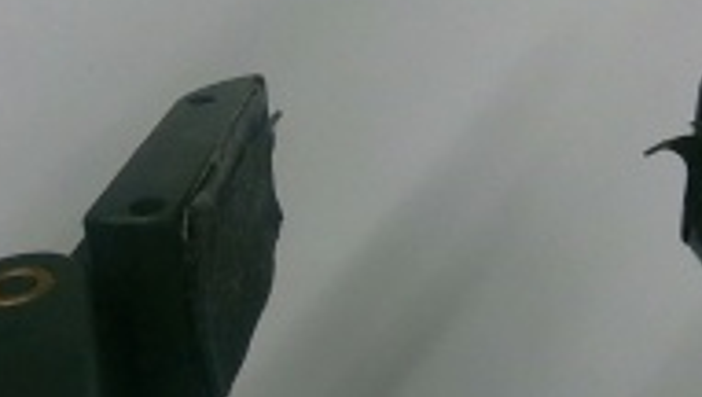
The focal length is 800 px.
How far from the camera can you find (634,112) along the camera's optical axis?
171 mm

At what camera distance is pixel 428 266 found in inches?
6.43

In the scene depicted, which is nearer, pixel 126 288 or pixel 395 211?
pixel 126 288

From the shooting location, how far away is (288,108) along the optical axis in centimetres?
17.0

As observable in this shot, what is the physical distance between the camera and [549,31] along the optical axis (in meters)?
0.175

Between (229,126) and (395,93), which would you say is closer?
(229,126)

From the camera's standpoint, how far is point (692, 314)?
0.530 feet

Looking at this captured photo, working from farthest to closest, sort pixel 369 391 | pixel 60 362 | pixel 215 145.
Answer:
pixel 369 391 > pixel 215 145 > pixel 60 362

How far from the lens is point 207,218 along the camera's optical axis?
0.079 metres

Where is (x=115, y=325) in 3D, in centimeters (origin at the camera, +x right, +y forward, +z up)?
(-2.2, 7.8, -1.2)

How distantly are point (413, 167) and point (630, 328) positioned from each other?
5.6 centimetres

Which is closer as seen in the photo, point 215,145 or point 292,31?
point 215,145

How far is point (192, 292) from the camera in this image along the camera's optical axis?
0.077 metres

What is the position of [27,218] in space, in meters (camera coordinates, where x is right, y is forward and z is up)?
(-0.063, 0.165, -0.004)

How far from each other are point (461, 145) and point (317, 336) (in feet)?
0.162

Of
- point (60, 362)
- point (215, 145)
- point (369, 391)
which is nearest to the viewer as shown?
point (60, 362)

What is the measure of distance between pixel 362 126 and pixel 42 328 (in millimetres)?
107

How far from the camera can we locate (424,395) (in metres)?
0.158

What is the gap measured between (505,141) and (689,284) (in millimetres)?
49

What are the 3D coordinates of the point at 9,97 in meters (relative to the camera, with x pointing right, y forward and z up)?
(-0.070, 0.170, 0.021)

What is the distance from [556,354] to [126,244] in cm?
10.8

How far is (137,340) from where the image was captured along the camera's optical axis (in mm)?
78

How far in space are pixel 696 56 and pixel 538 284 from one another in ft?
0.214
